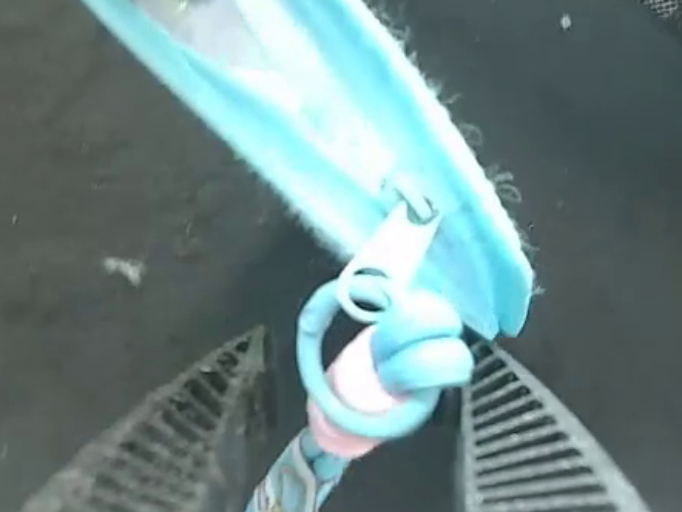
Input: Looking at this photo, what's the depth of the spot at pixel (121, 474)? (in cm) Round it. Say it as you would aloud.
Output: nine centimetres
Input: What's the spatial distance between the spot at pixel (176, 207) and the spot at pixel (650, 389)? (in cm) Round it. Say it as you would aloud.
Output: twenty-two centimetres
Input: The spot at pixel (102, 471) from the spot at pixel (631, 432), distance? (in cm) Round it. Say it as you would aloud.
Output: twenty-six centimetres
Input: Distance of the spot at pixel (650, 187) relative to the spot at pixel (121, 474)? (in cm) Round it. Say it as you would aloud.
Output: thirty-three centimetres
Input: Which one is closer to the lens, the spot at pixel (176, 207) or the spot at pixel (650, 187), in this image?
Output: the spot at pixel (176, 207)
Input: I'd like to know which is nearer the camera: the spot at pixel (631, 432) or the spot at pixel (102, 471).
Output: the spot at pixel (102, 471)
